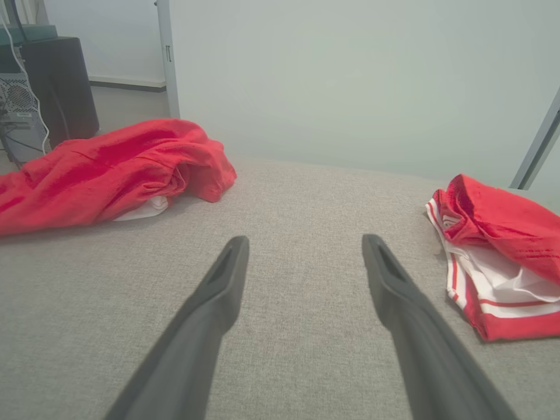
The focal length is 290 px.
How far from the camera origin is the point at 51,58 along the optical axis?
3.756 ft

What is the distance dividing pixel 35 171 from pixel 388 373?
0.365m

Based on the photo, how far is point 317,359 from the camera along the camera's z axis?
191 mm

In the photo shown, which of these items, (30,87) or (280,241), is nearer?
(280,241)

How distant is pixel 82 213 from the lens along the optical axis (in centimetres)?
27.6

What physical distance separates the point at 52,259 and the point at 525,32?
35.93 inches

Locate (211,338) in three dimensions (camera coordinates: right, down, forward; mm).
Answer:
(-17, 32, 72)

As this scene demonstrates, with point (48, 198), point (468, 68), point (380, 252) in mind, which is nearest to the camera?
point (380, 252)

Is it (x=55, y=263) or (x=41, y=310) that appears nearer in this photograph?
(x=41, y=310)

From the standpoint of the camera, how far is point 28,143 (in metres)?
1.167

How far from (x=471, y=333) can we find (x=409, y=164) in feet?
2.066

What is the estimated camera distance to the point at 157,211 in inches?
12.42

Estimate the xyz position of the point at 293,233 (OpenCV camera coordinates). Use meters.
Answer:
(0.014, 0.024, 0.298)

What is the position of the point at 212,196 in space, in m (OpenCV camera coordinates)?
(-0.077, -0.015, 0.341)

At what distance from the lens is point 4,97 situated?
1.049 meters

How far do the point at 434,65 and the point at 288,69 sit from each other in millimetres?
340

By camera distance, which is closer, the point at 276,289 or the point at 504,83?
the point at 276,289

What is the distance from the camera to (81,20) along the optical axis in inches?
97.32

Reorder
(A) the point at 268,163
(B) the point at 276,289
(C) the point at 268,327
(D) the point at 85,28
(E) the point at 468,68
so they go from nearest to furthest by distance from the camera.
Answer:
(C) the point at 268,327
(B) the point at 276,289
(A) the point at 268,163
(E) the point at 468,68
(D) the point at 85,28

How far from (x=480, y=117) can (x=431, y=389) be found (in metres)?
0.825

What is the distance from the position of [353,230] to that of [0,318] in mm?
302

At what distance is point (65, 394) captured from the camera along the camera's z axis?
0.176 metres

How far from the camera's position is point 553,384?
6.81 inches
